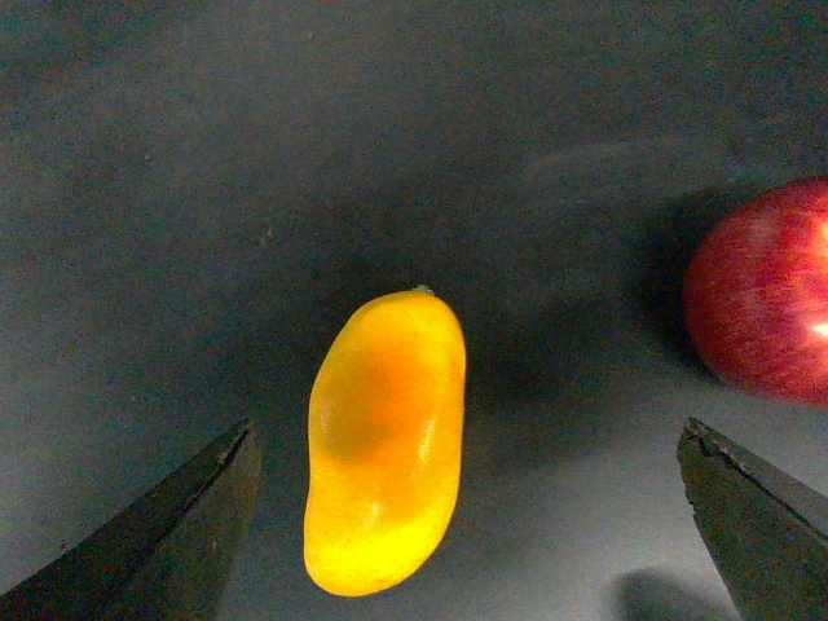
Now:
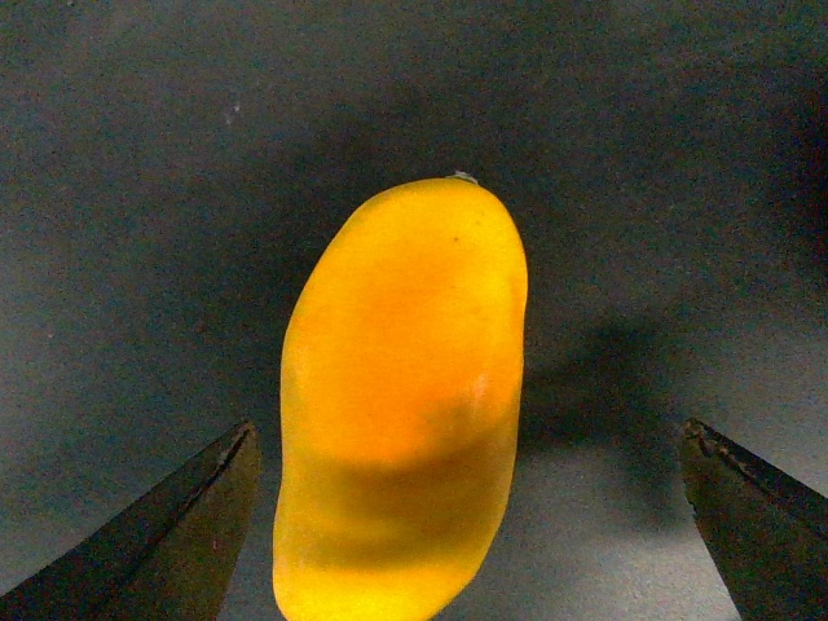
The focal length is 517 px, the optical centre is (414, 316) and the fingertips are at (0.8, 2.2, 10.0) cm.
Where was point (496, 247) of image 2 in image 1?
[441, 336]
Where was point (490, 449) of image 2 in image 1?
[440, 462]
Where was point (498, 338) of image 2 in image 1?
[444, 393]
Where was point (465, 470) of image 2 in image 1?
[425, 475]
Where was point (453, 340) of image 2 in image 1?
[415, 396]
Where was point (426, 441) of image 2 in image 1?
[401, 459]
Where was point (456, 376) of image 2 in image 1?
[418, 419]
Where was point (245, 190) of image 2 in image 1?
[275, 292]
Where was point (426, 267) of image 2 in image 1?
[396, 352]
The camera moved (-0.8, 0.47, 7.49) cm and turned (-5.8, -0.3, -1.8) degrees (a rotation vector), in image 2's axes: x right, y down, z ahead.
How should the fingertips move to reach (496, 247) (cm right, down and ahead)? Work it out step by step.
In image 1: (441, 336)
Lens distortion: small
Without the rotation = (441, 336) rotated by (5.8, 0.3, 1.8) degrees = (444, 285)
Shift in x = 444 - 496 = -52 px
Pixels from centre = 444 - 414 = 30 px
Depth = (focal length * move right - pixels from centre * move ahead) / shift = (517 * (-0.8) - 30 * 7.49) / (-52) = (-413.6 - 224.7) / (-52) = -638.3 / (-52) = 12.3 cm
Right of the camera = (x - centre x) * depth / focal length = (496 - 414) * 12.3 / 517 = 2.0 cm
Down from the camera = (y - centre y) * depth / focal length = (247 - 316) * 12.3 / 517 = -1.6 cm
Offset = (right, down, depth) - fingertips = (2.0, -1.6, 12.3) - (0.8, 2.2, 10.0) = (1.2, -3.8, 2.3) cm
Between the fingers? no
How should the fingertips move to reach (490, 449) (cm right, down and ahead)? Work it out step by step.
In image 1: (440, 462)
Lens distortion: small
Without the rotation = (440, 462) rotated by (5.8, 0.3, 1.8) degrees = (438, 408)
Shift in x = 438 - 490 = -52 px
Pixels from centre = 438 - 414 = 24 px
Depth = (focal length * move right - pixels from centre * move ahead) / shift = (517 * (-0.8) - 24 * 7.49) / (-52) = (-413.6 - 179.76) / (-52) = -593.36 / (-52) = 11.4 cm
Right of the camera = (x - centre x) * depth / focal length = (490 - 414) * 11.4 / 517 = 1.7 cm
Down from the camera = (y - centre y) * depth / focal length = (449 - 316) * 11.4 / 517 = 2.9 cm
Offset = (right, down, depth) - fingertips = (1.7, 2.9, 11.4) - (0.8, 2.2, 10.0) = (0.9, 0.7, 1.4) cm
Between the fingers? maybe
